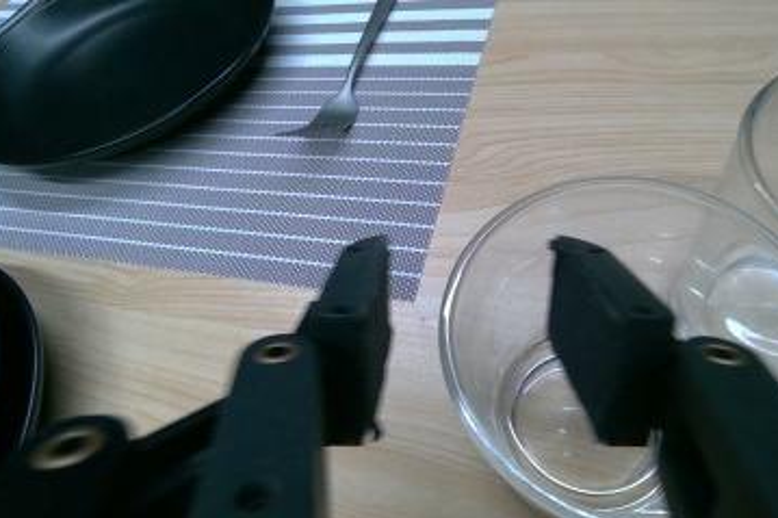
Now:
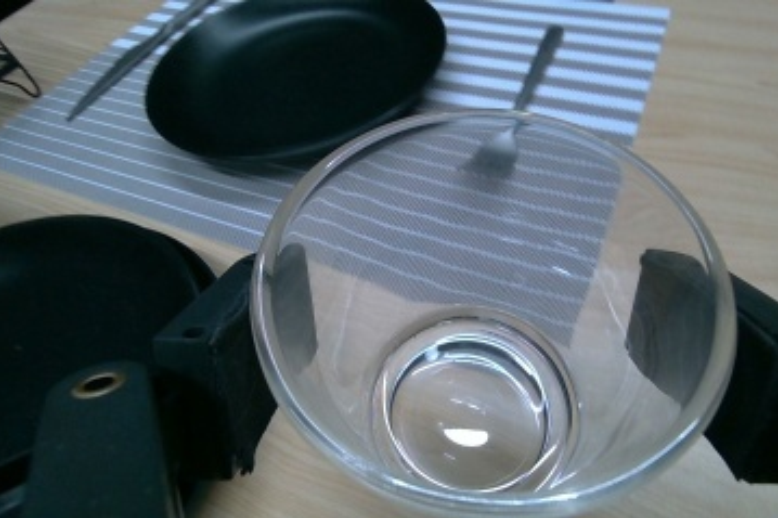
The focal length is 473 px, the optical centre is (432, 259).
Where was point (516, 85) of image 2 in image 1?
[356, 36]
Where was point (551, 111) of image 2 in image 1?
[393, 56]
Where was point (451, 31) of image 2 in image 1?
out of view
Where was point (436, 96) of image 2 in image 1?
[273, 62]
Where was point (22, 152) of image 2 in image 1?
out of view
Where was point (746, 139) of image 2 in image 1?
[589, 49]
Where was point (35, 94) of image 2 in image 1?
out of view
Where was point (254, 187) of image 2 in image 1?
[86, 190]
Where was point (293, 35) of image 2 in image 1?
[124, 24]
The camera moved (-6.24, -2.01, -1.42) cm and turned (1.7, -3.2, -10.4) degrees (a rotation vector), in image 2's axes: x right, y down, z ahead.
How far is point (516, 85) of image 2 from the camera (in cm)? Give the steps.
Same point in image 1: (356, 36)
Lens distortion: small
With the camera's turn undone = (356, 36) rotated by (-1.7, 3.2, 10.4) degrees = (423, 46)
Shift in x = 423 - 516 = -93 px
Pixels from centre = 423 - 432 = -9 px
Depth = (focal length × move right - pixels from centre × move ahead) / shift = (473 × (-6.24) - (-9) × (-1.42)) / (-93) = (-2951.52 - 12.78) / (-93) = -2964.3 / (-93) = 31.9 cm
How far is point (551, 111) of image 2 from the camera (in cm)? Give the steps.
Same point in image 1: (393, 56)
Lens distortion: small
With the camera's turn undone = (393, 56) rotated by (-1.7, 3.2, 10.4) degrees = (455, 71)
Shift in x = 455 - 551 = -96 px
Pixels from centre = 455 - 432 = 23 px
Depth = (focal length × move right - pixels from centre × move ahead) / shift = (473 × (-6.24) - 23 × (-1.42)) / (-96) = (-2951.52 - (-32.66)) / (-96) = -2918.86 / (-96) = 30.4 cm
